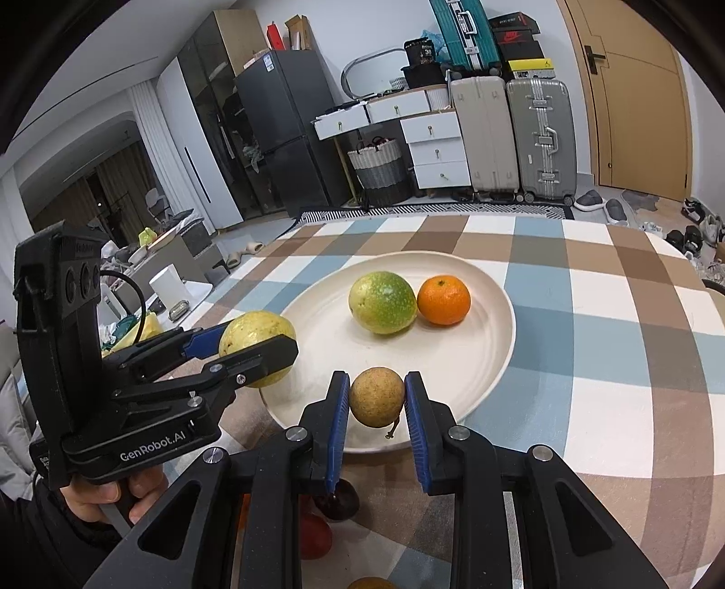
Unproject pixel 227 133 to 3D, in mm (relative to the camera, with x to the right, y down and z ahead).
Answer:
(-1425, -1743, 1988)

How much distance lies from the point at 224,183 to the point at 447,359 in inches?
125.58

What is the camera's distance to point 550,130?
0.979m

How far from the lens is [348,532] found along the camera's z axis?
119mm

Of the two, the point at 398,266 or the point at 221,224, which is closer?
the point at 398,266

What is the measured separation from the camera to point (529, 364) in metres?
0.168

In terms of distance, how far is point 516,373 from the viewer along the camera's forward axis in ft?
0.548

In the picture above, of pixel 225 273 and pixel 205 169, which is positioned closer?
pixel 225 273

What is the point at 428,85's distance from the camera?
1192 mm

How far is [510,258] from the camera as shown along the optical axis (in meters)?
0.262

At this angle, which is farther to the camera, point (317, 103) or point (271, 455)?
point (317, 103)

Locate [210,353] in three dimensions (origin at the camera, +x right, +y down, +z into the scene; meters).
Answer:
(-0.115, 0.027, 0.168)

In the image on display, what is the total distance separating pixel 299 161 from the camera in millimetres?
1869

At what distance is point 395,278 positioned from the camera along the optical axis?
0.666 feet

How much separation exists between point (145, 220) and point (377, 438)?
478.8cm

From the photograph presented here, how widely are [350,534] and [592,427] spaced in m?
0.152

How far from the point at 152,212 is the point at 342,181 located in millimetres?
3196

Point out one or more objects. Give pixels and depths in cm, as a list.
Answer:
- small brown fruit (377,398): 10.8 cm
- green-yellow fruit (382,302): 19.5 cm
- white plate (490,290): 20.2 cm
